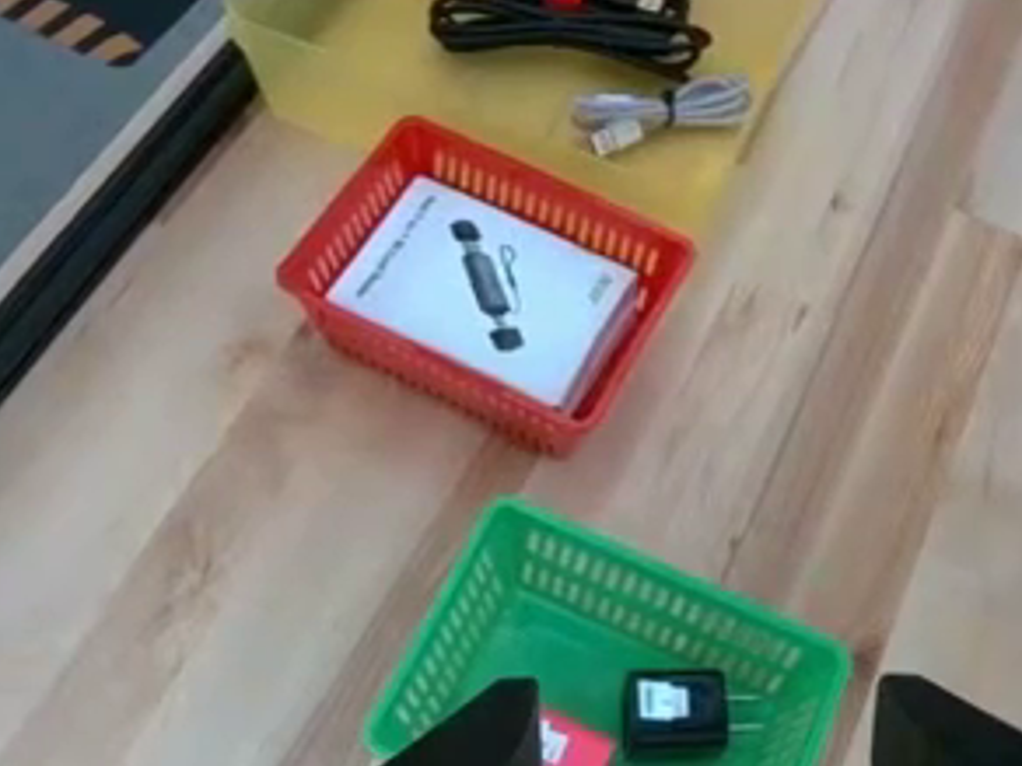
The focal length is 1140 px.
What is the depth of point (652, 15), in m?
0.61
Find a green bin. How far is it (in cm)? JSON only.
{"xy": [558, 610], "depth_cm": 48.4}
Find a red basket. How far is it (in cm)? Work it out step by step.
Location: (425, 152)
Edges: (334, 203), (636, 357)
Span in the image = √((636 − 334)² + (357 − 203)²) = 339 px
Real span ≈ 15.1 cm
Depth = focal length × real span / span in the image = 1140 × 15.1 / 339 = 50.8 cm
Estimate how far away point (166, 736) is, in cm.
44.9
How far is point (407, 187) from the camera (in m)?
0.53
